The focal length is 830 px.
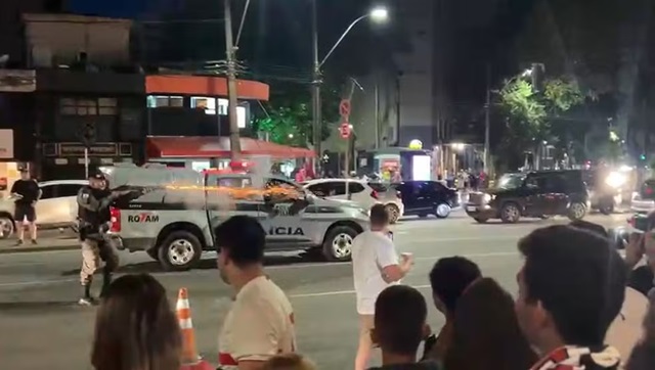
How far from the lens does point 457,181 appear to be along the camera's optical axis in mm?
46688

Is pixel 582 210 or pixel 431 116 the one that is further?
pixel 431 116

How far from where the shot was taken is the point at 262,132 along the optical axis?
4912cm

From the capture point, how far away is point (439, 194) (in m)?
31.0

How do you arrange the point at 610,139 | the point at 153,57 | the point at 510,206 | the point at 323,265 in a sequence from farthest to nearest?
the point at 610,139 → the point at 153,57 → the point at 510,206 → the point at 323,265

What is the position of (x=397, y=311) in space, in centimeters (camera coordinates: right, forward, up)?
(31, 366, -56)

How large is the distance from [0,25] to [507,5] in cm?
4129

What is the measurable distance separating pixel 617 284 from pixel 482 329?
1.00m

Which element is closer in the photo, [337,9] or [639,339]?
[639,339]

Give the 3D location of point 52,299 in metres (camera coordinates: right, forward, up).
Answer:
(-4.36, 13.20, -1.83)

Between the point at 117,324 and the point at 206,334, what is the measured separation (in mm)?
7677

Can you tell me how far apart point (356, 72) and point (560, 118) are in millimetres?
14588

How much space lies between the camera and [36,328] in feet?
35.8

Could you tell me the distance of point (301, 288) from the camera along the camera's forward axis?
14125mm

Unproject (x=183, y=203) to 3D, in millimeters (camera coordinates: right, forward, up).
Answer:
(-2863, 16578, -377)

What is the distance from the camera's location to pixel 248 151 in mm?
34438

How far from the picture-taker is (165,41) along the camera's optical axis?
48.5 metres

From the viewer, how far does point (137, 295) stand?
2.93 m

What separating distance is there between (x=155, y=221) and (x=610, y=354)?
14.7 m

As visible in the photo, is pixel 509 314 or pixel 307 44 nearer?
pixel 509 314

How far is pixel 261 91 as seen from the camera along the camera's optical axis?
39125 millimetres

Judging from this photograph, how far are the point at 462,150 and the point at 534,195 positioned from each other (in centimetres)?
3677

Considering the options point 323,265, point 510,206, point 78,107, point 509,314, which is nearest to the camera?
point 509,314
